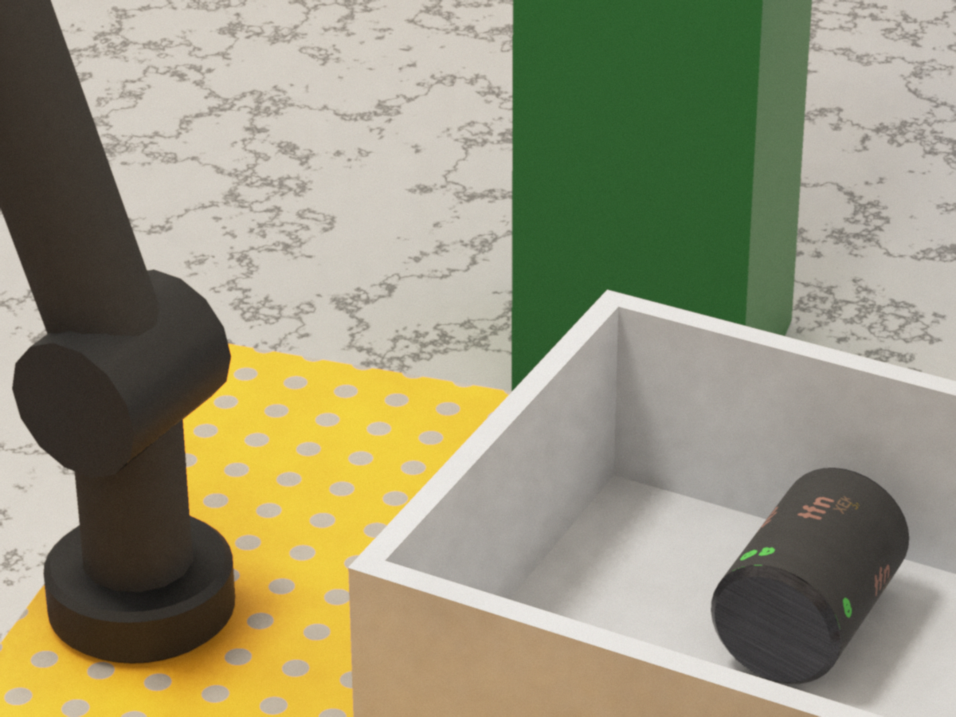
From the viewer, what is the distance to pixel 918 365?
339.6 cm

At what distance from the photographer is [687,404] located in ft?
5.498

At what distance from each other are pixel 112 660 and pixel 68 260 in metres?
0.233

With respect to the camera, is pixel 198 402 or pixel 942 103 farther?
pixel 942 103

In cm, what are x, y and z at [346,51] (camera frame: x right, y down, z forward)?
(-18.4, -42.9, 408.7)

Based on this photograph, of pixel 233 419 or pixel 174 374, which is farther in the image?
pixel 233 419

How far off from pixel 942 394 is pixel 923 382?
1.3 cm

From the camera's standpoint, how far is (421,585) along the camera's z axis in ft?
4.735

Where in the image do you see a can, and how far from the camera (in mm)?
(810, 576), 1525 mm

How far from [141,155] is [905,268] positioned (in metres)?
1.008

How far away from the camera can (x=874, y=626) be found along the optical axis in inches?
63.16

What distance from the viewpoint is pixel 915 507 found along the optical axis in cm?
163.5

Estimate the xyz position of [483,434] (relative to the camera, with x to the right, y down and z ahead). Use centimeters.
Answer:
(0.3, 4.0, 155.5)

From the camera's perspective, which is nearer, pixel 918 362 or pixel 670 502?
pixel 670 502

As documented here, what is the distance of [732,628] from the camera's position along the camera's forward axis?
155.4cm

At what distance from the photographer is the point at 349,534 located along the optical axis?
5.522 feet

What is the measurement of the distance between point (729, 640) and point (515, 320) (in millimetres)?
1714

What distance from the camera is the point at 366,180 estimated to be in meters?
3.774
